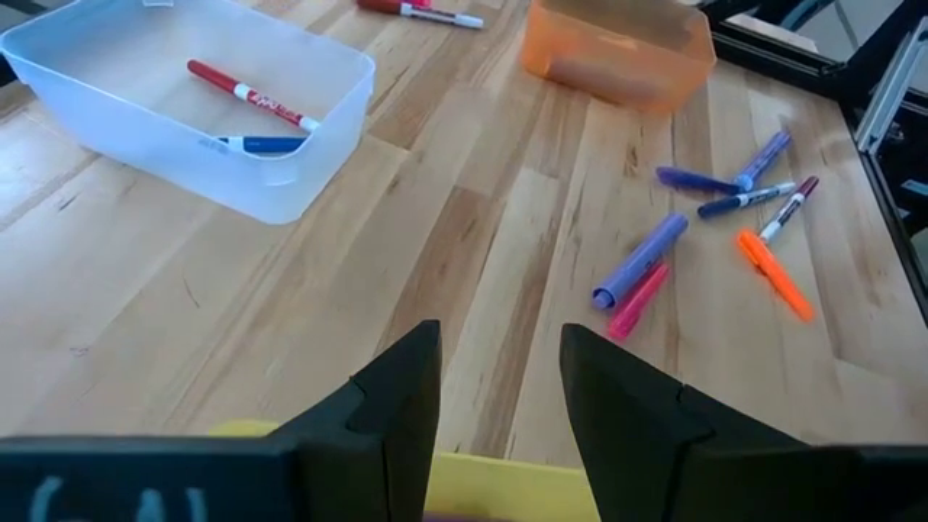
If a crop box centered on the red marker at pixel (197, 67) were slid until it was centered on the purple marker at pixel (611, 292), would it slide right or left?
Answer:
right
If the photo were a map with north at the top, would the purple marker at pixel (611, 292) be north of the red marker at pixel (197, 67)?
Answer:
no
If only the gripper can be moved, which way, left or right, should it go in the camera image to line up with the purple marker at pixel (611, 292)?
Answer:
right
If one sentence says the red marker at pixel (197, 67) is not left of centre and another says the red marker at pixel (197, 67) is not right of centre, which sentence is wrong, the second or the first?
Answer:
the first
